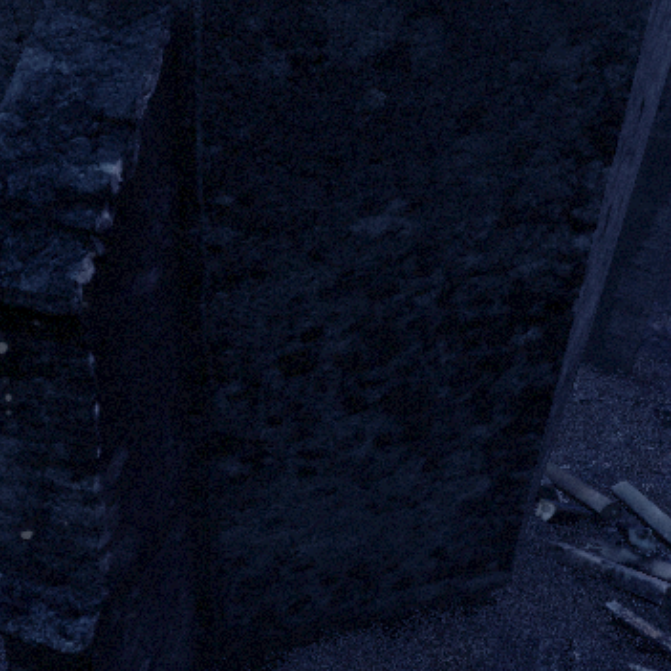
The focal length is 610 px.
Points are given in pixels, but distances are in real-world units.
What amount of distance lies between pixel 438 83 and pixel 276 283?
1548mm

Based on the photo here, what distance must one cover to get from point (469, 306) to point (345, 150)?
4.93 feet

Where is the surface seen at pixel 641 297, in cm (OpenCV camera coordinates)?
(506, -62, 1015)

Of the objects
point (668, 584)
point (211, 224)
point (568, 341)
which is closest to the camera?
point (211, 224)

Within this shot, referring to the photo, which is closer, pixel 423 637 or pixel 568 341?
pixel 568 341

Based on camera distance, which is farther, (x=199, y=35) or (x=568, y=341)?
(x=568, y=341)

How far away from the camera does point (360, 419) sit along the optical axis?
4519 mm

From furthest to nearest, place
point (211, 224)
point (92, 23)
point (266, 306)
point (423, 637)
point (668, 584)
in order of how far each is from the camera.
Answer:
point (668, 584)
point (423, 637)
point (266, 306)
point (211, 224)
point (92, 23)

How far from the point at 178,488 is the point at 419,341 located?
1948 millimetres

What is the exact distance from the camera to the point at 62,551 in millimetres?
3157

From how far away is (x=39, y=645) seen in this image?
3123 millimetres

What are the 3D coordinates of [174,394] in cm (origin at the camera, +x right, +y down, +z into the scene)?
(-99, 37, 374)

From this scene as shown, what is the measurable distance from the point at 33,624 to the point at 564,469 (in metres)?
6.56

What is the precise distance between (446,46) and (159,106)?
67.1 inches

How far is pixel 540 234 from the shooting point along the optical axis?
439cm

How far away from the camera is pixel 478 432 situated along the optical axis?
501cm

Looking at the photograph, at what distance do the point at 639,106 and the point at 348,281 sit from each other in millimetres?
3152

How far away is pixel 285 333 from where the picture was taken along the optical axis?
401 cm

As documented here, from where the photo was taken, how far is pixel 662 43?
5.64 metres

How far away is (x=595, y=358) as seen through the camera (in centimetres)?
1085

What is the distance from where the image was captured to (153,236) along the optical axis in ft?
10.4

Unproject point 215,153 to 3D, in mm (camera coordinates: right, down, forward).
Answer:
(-666, -999, 3402)

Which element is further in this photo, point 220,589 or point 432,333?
point 220,589
